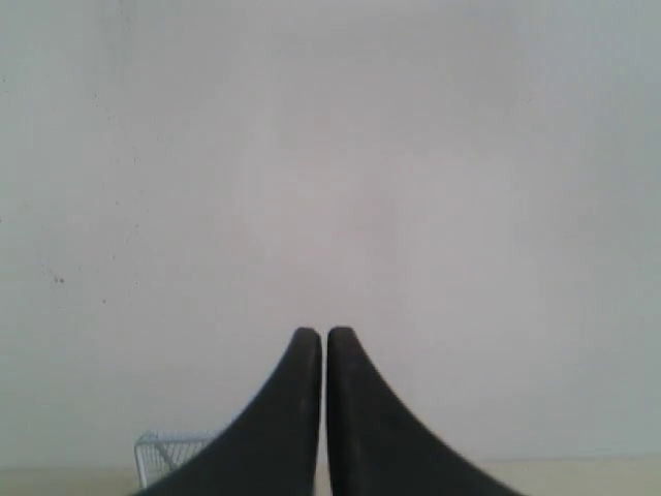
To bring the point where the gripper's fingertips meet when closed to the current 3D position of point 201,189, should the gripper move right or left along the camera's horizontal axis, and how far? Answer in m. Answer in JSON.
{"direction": "left", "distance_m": 0.176}

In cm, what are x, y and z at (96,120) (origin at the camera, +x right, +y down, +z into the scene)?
(-32.1, -14.6, 70.8)

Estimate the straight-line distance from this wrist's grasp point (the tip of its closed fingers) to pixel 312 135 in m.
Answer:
0.58

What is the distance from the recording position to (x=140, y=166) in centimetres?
71.2

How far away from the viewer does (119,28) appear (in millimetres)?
684

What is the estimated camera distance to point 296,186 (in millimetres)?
694

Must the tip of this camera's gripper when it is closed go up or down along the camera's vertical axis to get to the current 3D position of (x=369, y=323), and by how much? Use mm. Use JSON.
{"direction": "down", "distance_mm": 106}

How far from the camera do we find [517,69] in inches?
25.33

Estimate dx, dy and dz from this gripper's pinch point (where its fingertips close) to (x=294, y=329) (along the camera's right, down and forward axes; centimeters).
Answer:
(-4.9, 11.6, 61.5)

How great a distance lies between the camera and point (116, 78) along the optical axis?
695 mm

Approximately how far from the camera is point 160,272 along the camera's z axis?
2.430 ft

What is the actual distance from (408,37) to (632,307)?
18.04 inches

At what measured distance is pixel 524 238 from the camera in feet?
2.22

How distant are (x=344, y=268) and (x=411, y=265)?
93 millimetres

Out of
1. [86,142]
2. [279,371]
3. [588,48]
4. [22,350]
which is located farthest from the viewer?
[22,350]

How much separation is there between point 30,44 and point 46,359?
1.519 feet

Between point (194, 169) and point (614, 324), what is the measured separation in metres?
0.60

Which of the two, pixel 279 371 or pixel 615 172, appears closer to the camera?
pixel 279 371

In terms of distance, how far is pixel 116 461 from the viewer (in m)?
0.81

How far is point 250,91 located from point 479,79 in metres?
0.30

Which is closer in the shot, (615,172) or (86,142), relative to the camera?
(615,172)

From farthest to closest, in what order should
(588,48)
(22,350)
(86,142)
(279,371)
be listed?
1. (22,350)
2. (86,142)
3. (588,48)
4. (279,371)

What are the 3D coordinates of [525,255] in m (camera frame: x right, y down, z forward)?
(0.261, 0.039, 0.680)

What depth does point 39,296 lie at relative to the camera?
0.77 metres

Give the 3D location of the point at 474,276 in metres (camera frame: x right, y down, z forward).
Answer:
(0.197, 0.068, 0.692)

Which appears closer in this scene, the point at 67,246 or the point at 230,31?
the point at 230,31

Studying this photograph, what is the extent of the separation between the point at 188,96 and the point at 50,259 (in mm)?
322
